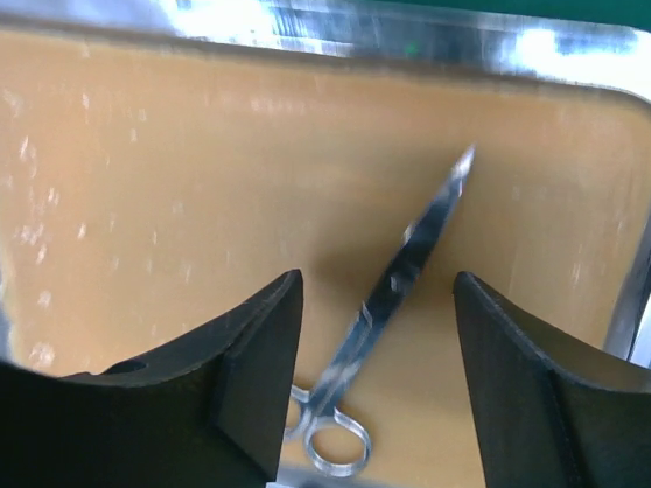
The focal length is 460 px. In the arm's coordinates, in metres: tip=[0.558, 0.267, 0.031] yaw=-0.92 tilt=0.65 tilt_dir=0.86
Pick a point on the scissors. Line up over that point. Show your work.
Scissors: at (317, 402)
Spot straight below the gripper: (382, 275)
Offset right in the picture ≈ -0.026 m
Offset up in the picture ≈ -0.053 m
Picture right, in the arm's axes = (cos(yaw), sin(yaw)) = (cos(-0.92), sin(-0.92)) = (0.606, -0.796)
Picture up, in the arm's axes = (-sin(yaw), cos(yaw)) = (0.796, 0.606)
Move = offset right · picture right + offset up · picture up = -0.026 · (0.606, -0.796) + (-0.053) · (0.796, 0.606) = (-0.058, -0.011) m
Target = tip + move = (0.558, 0.267) + (-0.058, -0.011) = (0.500, 0.256) m
Length of the move = √((-0.058)² + (-0.011)²) = 0.059 m
Lined up before the move (within 0.02 m)? 0.059 ≥ 0.02, so no
